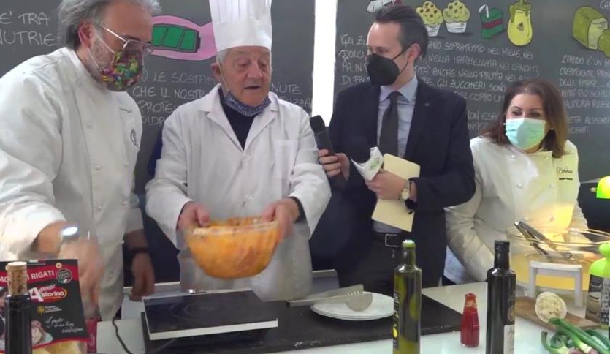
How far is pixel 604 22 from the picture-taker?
11.1 ft

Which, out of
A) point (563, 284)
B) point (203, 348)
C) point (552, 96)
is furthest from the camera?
point (552, 96)

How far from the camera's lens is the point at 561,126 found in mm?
2168

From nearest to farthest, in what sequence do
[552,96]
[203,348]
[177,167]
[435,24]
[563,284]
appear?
[203,348], [563,284], [177,167], [552,96], [435,24]

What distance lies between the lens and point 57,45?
2.19 meters

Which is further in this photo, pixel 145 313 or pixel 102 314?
pixel 102 314

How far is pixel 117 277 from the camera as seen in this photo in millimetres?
1671

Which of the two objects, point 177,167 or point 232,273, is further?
point 177,167

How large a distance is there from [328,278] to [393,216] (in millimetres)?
952

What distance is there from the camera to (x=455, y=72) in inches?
118

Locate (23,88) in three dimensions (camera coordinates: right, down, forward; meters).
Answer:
(-0.73, -0.23, 1.40)

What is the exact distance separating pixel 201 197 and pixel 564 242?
114 cm

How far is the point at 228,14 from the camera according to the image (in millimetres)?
1849

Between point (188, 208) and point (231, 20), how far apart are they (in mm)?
660

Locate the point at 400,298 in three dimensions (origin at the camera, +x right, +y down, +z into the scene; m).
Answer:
(0.17, 0.22, 0.98)

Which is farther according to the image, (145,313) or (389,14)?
(389,14)

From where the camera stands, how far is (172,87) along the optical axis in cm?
238

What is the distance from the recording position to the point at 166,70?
2.36 m

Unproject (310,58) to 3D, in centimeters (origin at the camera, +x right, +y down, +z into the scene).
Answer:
(3, -57, 261)

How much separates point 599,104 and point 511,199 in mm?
1735

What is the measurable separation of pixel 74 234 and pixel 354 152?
1.09 m

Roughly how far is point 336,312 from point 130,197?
792 millimetres

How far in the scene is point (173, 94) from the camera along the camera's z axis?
2.39 metres
